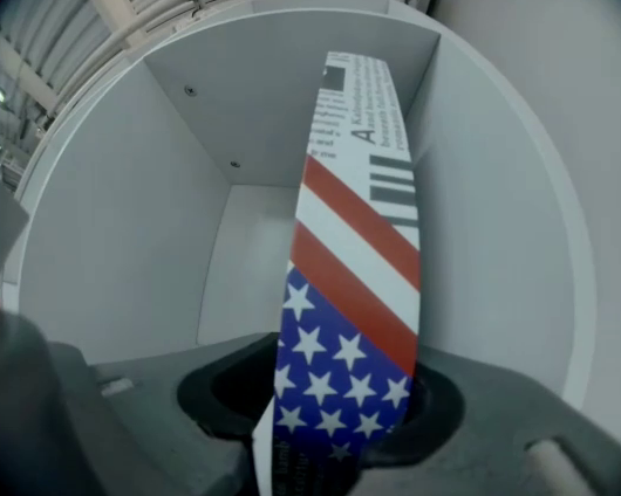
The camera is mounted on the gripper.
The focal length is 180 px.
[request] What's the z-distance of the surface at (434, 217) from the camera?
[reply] 4.1 in
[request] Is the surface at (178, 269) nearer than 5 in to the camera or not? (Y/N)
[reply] N
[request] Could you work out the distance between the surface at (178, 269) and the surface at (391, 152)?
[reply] 10.4 in
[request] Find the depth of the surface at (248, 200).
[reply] 11.7 in
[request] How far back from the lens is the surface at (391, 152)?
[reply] 2.8 in
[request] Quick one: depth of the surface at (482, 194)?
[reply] 2.5 in
